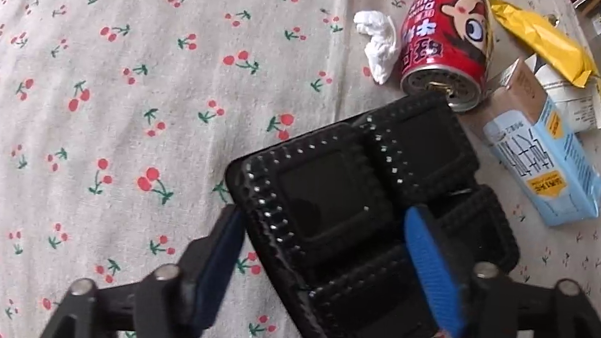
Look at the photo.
Of the black compartment tray located at [337, 199] and the cherry-print tablecloth located at [111, 78], the more remote from the camera is the cherry-print tablecloth.
The Euclidean distance from the cherry-print tablecloth located at [111, 78] to the black compartment tray located at [337, 199] measures 131 millimeters.
In the real scene, the red cartoon can located at [448, 38] and the crumpled tissue located at [378, 43] are separated by 39 millimeters, point to point.
The distance between the lens and the red cartoon can located at [448, 38] is 153 millimeters.
